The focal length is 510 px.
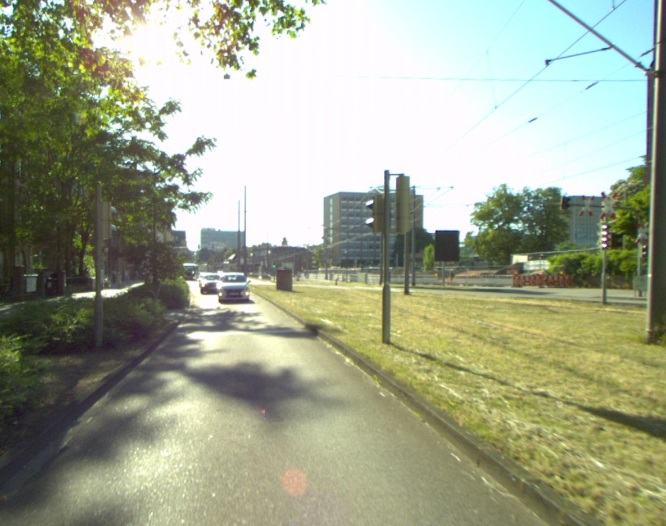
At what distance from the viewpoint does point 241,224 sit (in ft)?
194

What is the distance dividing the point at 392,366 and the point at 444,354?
76.9 inches

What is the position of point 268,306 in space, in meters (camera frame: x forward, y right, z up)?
(20.88, -2.85, -1.79)

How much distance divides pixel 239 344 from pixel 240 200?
4983 cm

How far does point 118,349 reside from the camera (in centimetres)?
948

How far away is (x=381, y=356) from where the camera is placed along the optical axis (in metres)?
8.93

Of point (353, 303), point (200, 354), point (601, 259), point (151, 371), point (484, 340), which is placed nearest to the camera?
point (151, 371)

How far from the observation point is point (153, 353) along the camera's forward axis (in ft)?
32.3

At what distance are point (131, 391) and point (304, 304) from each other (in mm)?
13382

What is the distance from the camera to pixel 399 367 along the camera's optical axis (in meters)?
8.02

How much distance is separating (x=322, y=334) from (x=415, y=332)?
2522 millimetres

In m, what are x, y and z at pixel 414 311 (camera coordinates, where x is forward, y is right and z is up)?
(18.99, 2.60, -1.70)

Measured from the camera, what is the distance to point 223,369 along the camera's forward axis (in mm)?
8375

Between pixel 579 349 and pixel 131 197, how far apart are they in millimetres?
22073

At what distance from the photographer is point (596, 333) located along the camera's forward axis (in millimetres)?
13323

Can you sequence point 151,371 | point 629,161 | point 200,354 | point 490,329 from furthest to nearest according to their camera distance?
point 629,161
point 490,329
point 200,354
point 151,371

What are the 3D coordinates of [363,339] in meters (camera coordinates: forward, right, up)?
(11.21, 0.52, -1.62)

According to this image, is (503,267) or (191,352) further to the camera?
(503,267)

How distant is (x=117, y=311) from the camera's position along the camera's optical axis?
37.2 feet

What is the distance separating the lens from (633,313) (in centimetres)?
1883

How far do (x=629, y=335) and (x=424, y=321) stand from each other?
4.70 meters

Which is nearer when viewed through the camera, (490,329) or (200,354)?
(200,354)

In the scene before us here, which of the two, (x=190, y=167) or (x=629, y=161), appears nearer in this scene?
(x=190, y=167)
